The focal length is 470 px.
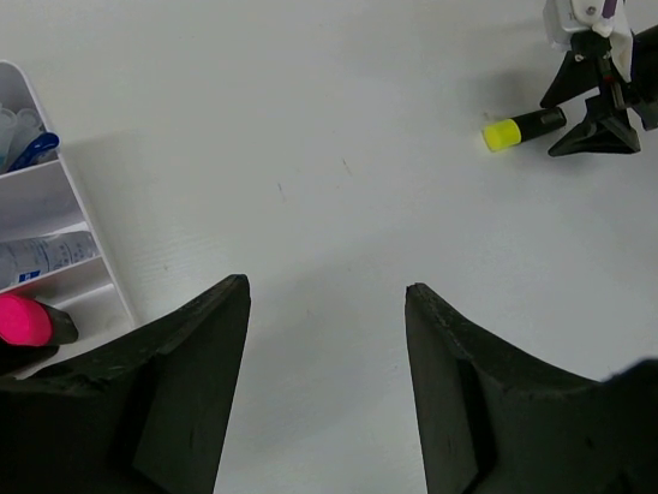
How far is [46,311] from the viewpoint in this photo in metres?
0.264

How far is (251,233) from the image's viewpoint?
0.383 m

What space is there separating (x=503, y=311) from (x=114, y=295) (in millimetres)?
330

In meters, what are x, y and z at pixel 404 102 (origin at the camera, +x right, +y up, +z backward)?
(0.073, 0.139, -0.451)

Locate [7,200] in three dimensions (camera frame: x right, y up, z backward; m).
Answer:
(-0.177, 0.026, -0.262)

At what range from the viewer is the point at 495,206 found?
17.95 inches

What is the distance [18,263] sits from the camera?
269 mm

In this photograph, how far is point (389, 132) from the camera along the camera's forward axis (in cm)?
44.0

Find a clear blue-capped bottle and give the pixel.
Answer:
(25,263)

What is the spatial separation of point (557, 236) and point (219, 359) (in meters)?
0.439

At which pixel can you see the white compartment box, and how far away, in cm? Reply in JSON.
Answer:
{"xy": [43, 203], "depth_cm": 28.8}

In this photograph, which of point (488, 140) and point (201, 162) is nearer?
point (201, 162)

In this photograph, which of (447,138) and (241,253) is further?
(447,138)

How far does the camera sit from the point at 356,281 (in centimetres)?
40.0

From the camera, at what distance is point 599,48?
1.059 feet

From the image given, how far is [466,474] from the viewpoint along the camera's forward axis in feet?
0.237

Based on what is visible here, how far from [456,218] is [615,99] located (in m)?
0.160

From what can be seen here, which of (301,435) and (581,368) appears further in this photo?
(581,368)

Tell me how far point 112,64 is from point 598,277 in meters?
0.495
